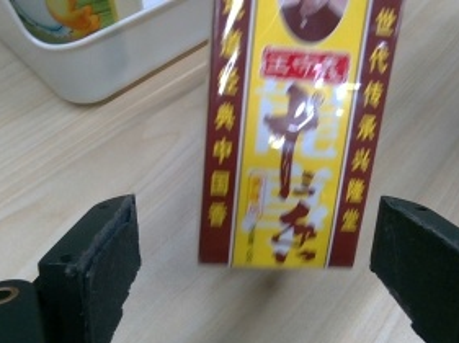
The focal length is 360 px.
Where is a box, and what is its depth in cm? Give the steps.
Location: (303, 53)
Edges: (206, 126), (377, 137)
Size in pixels = sqrt((377 - 206)**2 + (137 - 126)**2) = 171 px
Physical size ~ 5.6 cm
Distance = focal length * physical size / size in pixels = 360 * 5.6 / 171 = 11.8 cm
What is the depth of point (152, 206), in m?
0.193
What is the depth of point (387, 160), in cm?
21.4
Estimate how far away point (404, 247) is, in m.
0.089
